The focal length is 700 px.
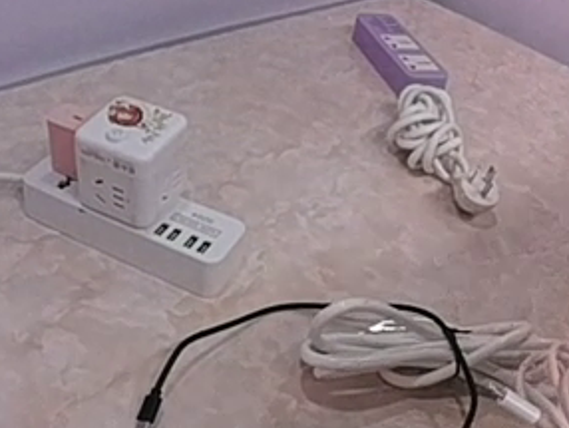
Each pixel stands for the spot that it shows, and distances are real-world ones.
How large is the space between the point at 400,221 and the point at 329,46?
311mm

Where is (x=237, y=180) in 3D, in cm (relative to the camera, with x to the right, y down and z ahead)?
(-3.7, -2.7, 55.4)

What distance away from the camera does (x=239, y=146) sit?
1.955ft

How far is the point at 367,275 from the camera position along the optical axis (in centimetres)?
48.6

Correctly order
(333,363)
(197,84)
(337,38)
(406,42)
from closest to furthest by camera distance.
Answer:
(333,363), (197,84), (406,42), (337,38)

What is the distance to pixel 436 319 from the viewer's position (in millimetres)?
421

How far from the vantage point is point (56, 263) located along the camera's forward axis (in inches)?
17.79

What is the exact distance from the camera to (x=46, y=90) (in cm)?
62.7

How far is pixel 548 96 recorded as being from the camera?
76.5 cm

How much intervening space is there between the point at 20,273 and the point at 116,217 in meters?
0.075

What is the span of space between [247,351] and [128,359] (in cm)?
7.1

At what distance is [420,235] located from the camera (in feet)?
1.743

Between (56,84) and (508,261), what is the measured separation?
43.6 centimetres

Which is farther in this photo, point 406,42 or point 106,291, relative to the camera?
point 406,42

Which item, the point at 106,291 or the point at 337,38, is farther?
the point at 337,38

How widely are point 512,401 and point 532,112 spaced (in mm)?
410

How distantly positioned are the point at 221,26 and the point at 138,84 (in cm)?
20.1

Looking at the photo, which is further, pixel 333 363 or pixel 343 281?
pixel 343 281

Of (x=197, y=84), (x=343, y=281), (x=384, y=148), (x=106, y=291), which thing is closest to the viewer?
(x=106, y=291)

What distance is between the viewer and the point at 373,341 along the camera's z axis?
16.10 inches

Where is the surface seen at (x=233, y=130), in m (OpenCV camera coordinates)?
(-0.044, -0.073, 0.614)

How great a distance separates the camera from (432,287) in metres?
0.485

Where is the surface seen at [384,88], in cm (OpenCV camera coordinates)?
(10.5, -12.8, 71.6)
